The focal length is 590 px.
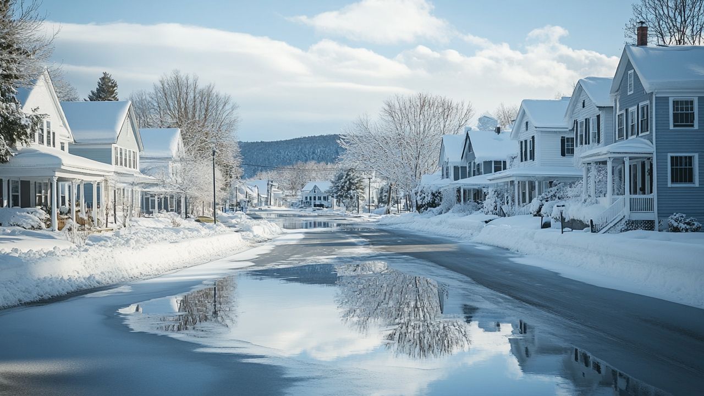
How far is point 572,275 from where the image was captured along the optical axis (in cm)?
1642

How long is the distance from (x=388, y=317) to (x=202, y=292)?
502 cm

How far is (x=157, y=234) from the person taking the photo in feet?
90.2

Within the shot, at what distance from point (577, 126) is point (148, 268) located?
31.2 m

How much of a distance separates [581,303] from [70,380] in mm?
9186

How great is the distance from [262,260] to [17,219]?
12894 millimetres

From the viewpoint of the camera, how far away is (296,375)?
6.82 m

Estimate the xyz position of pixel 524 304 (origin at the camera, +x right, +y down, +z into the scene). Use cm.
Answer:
(340, 210, 1159)

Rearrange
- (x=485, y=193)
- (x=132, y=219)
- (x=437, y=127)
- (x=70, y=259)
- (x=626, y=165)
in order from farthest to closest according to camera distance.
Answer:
(x=437, y=127)
(x=485, y=193)
(x=132, y=219)
(x=626, y=165)
(x=70, y=259)

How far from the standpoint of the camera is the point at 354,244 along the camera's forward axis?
29781mm

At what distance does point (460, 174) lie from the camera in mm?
65500

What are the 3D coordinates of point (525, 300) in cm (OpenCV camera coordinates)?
(356, 210, 1205)

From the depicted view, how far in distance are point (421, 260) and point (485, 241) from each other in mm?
10853

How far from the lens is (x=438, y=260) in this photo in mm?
20875

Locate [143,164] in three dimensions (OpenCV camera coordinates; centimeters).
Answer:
(-2134, -340, 6009)

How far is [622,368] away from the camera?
698 cm

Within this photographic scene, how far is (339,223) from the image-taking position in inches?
2448

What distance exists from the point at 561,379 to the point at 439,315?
3.88 metres

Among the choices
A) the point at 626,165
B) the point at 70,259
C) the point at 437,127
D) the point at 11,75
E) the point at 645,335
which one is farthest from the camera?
the point at 437,127

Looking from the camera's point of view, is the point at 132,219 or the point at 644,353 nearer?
the point at 644,353

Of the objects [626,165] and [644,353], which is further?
[626,165]

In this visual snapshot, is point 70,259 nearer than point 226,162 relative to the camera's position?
Yes

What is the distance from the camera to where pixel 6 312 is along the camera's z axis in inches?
431
